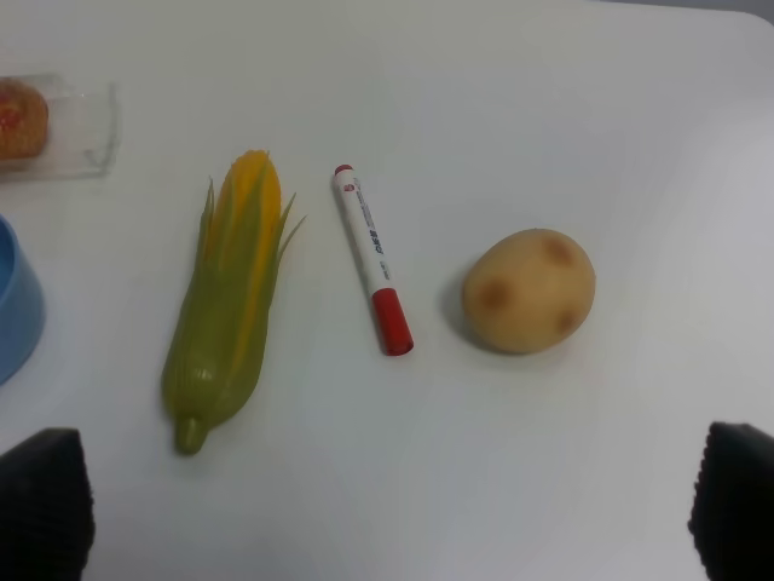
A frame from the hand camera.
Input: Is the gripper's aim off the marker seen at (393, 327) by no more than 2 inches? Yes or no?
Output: No.
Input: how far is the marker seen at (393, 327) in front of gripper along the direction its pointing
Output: 276 millimeters.
